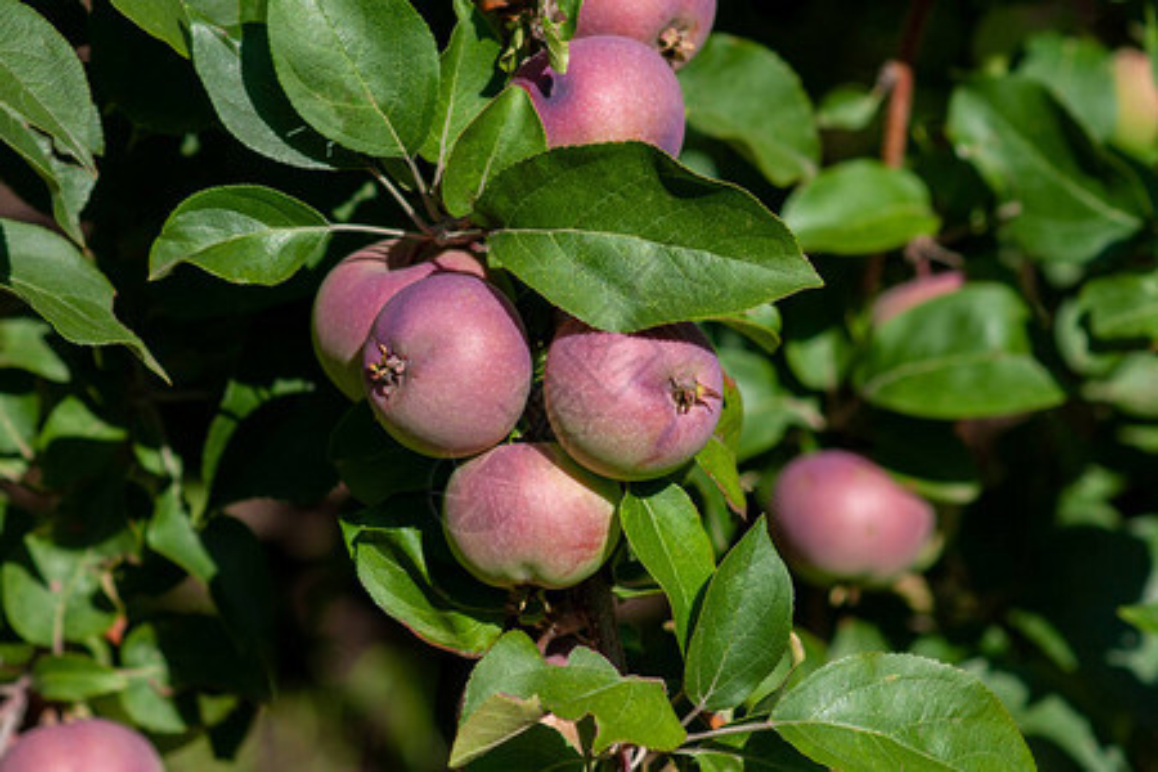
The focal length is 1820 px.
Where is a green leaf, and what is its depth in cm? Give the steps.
Pixel: (636, 238)
Edge pixels: (477, 207), (819, 279)
Size in pixels = sqrt((819 - 477)^2 + (279 - 207)^2) = 349 px
True size: about 8.2 cm
Distance = focal length * true size / size in pixels = 1820 * 8.2 / 349 = 42.8 cm
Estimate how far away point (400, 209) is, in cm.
52.5
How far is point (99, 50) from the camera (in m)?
0.511
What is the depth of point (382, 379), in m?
0.432
